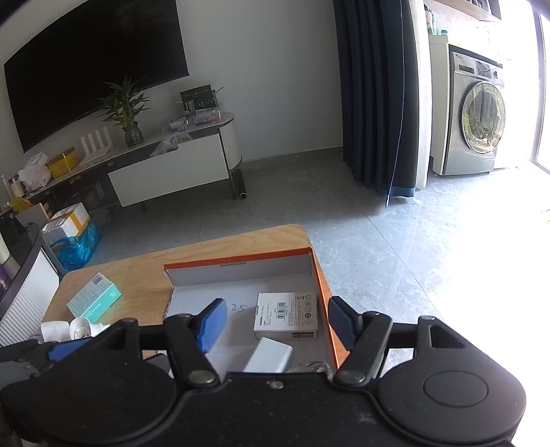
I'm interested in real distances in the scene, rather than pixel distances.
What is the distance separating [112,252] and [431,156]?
6.428 feet

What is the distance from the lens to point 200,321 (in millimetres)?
95

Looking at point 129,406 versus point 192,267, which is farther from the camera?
point 192,267

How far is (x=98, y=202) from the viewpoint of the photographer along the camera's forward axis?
52.61 inches

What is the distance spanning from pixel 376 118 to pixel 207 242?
3.365ft

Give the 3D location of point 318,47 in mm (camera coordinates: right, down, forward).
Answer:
(245, -1158, 1194)

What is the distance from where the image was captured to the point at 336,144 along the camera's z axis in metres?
1.627

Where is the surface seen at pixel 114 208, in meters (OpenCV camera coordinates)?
(-1.098, -0.222, 1.469)

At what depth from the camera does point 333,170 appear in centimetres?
152.6

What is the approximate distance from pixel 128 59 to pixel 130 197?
0.798 meters

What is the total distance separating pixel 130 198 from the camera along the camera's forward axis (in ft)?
3.714

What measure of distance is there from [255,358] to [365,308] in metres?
0.581

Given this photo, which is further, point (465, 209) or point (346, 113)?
point (346, 113)

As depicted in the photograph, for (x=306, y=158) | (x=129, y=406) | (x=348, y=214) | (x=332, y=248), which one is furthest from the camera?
(x=306, y=158)

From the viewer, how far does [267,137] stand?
1.546 metres

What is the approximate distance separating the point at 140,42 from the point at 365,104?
1.252 m

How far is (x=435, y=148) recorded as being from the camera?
1.273 metres

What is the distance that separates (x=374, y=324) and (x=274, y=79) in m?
1.573

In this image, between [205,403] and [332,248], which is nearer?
[205,403]

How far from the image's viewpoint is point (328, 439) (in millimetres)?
38

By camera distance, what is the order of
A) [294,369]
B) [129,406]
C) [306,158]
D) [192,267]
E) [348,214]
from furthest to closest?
[306,158]
[348,214]
[192,267]
[294,369]
[129,406]

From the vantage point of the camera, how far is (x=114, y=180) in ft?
3.436

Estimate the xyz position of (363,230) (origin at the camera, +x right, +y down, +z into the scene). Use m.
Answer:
(0.364, -0.045, 1.040)
